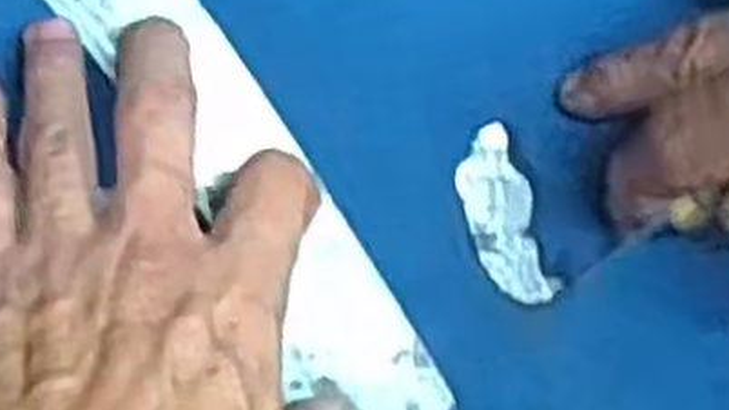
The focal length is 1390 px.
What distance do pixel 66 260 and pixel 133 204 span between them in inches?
0.81

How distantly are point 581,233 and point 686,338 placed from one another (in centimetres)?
4.1

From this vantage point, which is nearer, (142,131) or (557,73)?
(142,131)

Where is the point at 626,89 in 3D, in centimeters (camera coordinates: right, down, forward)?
(6.8, -3.0, 36.8)

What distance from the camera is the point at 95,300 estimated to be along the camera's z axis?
0.986 feet

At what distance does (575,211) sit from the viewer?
393mm

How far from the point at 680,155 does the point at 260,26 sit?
0.389ft

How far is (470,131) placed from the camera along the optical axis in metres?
0.391

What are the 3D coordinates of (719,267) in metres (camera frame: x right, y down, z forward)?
(0.097, 0.017, 0.395)

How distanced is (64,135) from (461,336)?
0.126 m

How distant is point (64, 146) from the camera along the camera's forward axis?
1.081 feet

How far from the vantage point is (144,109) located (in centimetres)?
32.7

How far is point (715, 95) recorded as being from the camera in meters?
0.323

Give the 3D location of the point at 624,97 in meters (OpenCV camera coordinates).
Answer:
(0.067, -0.028, 0.369)

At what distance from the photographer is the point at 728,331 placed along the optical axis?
1.305ft

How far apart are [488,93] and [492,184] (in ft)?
0.083

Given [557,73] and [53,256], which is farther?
[557,73]

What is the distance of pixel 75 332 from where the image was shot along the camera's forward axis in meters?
0.295

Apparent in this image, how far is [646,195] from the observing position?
0.355 m
